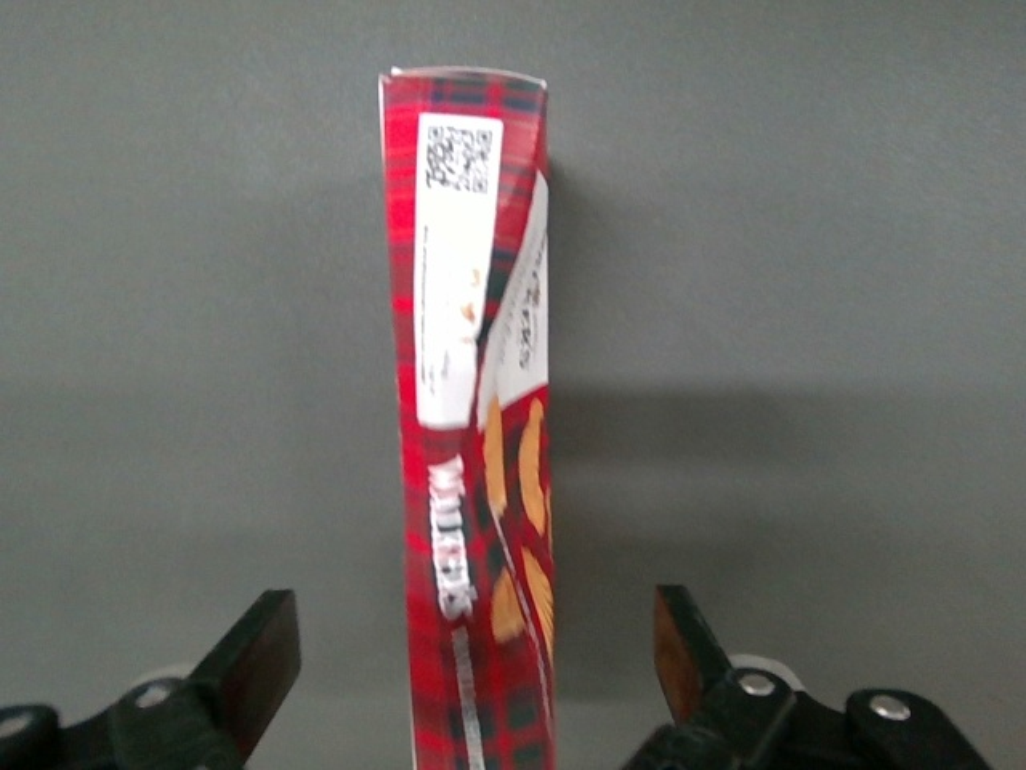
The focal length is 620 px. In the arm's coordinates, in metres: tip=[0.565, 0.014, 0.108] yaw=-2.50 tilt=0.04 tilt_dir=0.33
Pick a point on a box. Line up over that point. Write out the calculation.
Box: at (475, 482)
Spot straight below the gripper: (471, 592)
Error right in the image ≈ 0.002 m
Error up in the image ≈ 0.029 m
Image right, in the arm's axes = (cos(yaw), sin(yaw)) = (cos(-2.50), sin(-2.50)) = (-0.801, -0.598)
Image up, in the arm's axes = (-sin(yaw), cos(yaw)) = (0.598, -0.801)
Move = error right × image right + error up × image up = 0.002 × (-0.801, -0.598) + 0.029 × (0.598, -0.801) = (0.016, -0.024) m
Target = tip + move = (0.565, 0.014) + (0.016, -0.024) = (0.581, -0.010) m
Length of the move = √(0.016² + (-0.024)²) = 0.029 m
Lined up already (within 0.02 m)? 0.029 ≥ 0.02, so no
